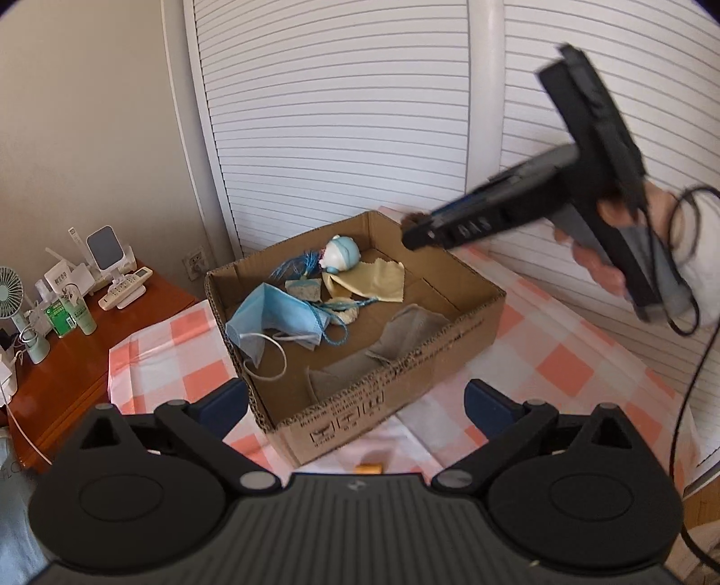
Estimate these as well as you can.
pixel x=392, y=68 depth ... 457 mm
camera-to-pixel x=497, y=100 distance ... 372 mm
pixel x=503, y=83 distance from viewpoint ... 353 mm
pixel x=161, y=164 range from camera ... 766 mm
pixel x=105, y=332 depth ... 502 mm
